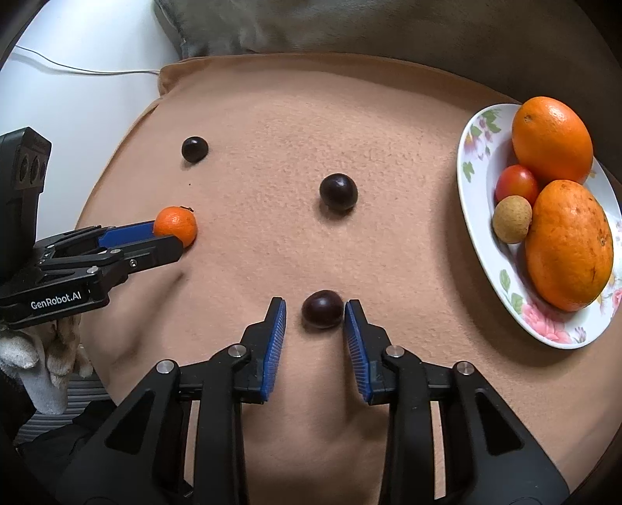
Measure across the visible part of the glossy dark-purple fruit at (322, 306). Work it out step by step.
Physical size ≈ 2.2 cm
Edges: (322, 289), (322, 329)
Size in the image = 329 - 289 = 40 px
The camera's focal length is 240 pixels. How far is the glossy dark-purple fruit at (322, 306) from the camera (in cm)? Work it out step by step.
Depth = focal length · physical size / size in the image = 240 · 2.2 / 40 = 13.2 cm
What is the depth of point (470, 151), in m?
0.117
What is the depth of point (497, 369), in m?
0.097
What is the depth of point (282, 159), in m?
0.180
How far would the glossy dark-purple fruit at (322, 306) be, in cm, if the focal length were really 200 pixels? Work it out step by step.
Depth = focal length · physical size / size in the image = 200 · 2.2 / 40 = 11.0 cm
